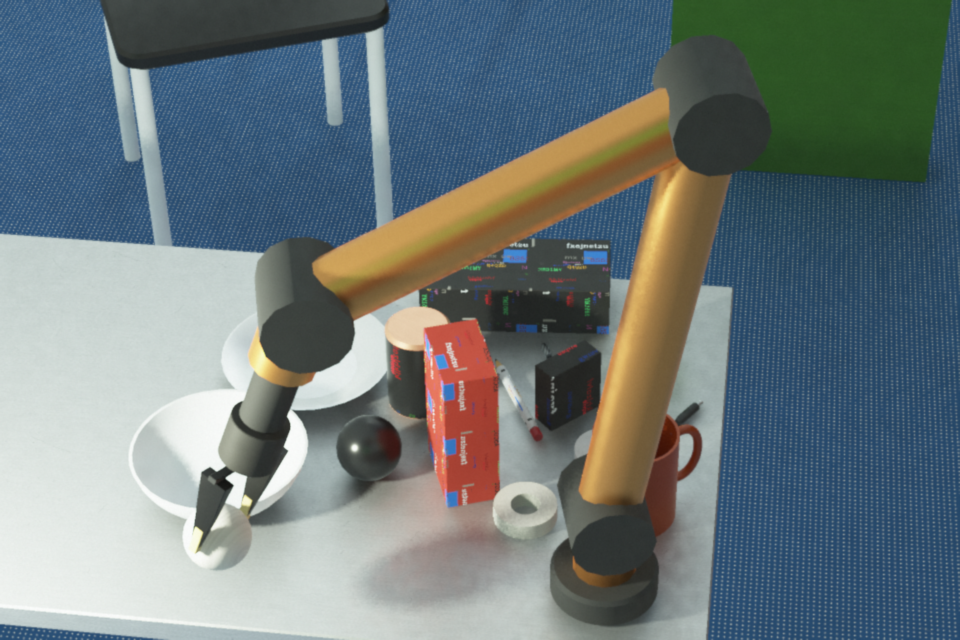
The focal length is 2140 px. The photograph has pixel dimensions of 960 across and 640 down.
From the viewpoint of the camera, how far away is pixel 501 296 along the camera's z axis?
8.142 ft

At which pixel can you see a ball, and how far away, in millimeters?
[369, 447], 2278 millimeters

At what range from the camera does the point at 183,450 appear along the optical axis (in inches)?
92.30

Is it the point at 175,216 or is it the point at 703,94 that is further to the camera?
the point at 175,216

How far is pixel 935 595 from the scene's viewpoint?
119.47 inches

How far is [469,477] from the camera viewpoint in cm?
227.0

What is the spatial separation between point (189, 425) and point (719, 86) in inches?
32.83

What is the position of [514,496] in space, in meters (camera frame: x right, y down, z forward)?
(0.037, 0.188, 2.276)

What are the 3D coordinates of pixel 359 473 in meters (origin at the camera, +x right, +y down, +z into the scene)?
(-0.129, 0.165, 2.291)

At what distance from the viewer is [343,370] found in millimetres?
2461

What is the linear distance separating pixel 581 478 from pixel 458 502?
21.6 cm

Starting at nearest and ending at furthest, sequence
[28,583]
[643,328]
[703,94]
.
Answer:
[703,94], [643,328], [28,583]

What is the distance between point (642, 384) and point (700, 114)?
1.017 feet

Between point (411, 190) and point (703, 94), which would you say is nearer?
point (703, 94)

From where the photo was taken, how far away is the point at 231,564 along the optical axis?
6.777ft

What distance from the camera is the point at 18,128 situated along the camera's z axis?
3975 millimetres

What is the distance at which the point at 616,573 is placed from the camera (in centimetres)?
211.9

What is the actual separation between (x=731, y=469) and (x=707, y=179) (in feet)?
4.77
